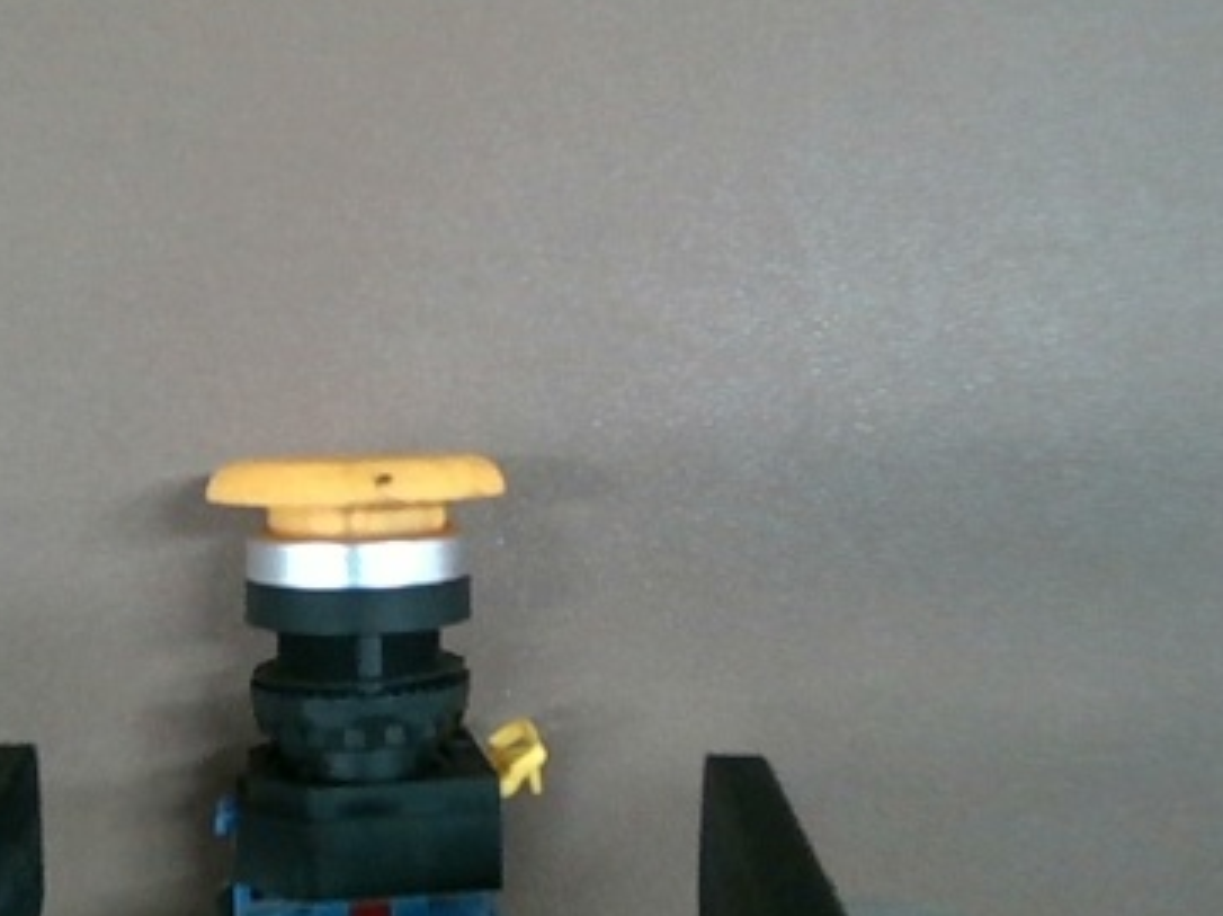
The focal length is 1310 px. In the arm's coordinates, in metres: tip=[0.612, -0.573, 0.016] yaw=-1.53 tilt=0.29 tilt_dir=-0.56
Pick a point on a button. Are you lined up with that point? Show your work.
Button: pixel (359, 792)
Where the gripper would land: (370, 844)
Gap right in the image ≈ -0.003 m
Gap up in the image ≈ 0.008 m
Image right, in the arm's axes = (cos(yaw), sin(yaw)) = (cos(-1.53), sin(-1.53)) = (0.041, -0.999)
Image up, in the arm's axes = (-sin(yaw), cos(yaw)) = (0.999, 0.041)
Move = gap right * image right + gap up * image up = -0.003 * (0.041, -0.999) + 0.008 * (0.999, 0.041) = (0.008, 0.003) m
New position = tip + move = (0.612, -0.573) + (0.008, 0.003) = (0.620, -0.570) m
Distance to move = sqrt(0.008^2 + 0.003^2) = 0.009 m
Lined up (within 0.02 m)? 0.009 < 0.02, so yes
